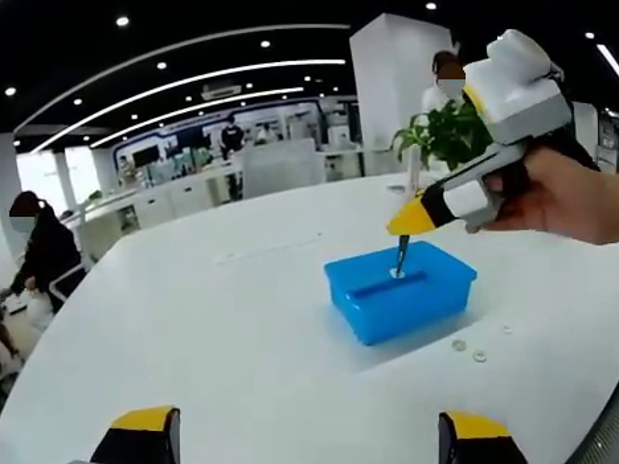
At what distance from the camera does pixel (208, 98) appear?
About 4.562 meters from the camera.

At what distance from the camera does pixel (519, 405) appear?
About 0.167 meters from the camera.

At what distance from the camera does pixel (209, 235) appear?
About 0.739 meters from the camera.

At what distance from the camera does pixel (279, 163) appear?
About 1.671 meters from the camera.

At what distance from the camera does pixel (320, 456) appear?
About 0.170 meters from the camera.

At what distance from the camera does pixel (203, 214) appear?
About 0.996 meters from the camera.

